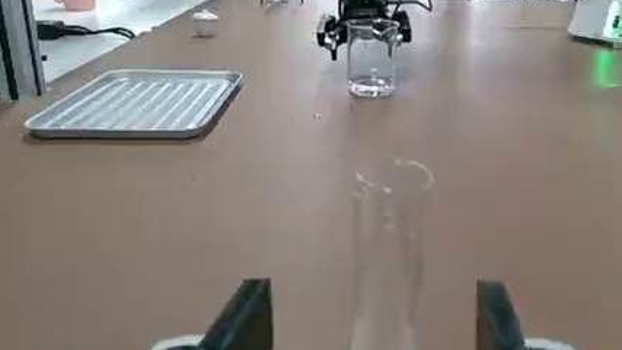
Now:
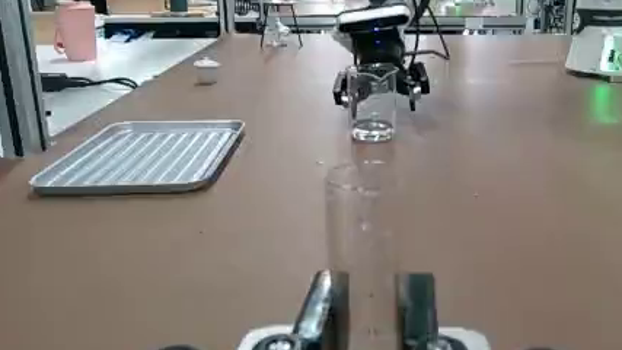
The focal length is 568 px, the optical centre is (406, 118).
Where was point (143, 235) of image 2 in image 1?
[137, 179]
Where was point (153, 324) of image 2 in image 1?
[145, 263]
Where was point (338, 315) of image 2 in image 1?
on the gripper
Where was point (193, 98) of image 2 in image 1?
[190, 49]
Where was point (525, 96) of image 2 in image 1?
[526, 59]
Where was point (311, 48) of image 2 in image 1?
[311, 6]
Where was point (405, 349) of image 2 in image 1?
on the gripper
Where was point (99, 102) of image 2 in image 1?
[96, 51]
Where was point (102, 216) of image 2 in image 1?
[97, 159]
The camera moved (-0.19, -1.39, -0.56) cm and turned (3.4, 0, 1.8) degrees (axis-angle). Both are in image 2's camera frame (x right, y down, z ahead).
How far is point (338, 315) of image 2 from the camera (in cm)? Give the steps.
Same point in image 1: it moves with the camera, so can't triangulate
Depth ~ 13.6 cm
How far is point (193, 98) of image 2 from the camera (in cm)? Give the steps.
Same point in image 1: (190, 49)
Lens distortion: small
Without the rotation = (190, 49) rotated by (-3.4, 0, -1.8) degrees = (190, 90)
Parallax in y = 90 - 98 = -8 px, too small to triangulate
Depth ~ 105.0 cm
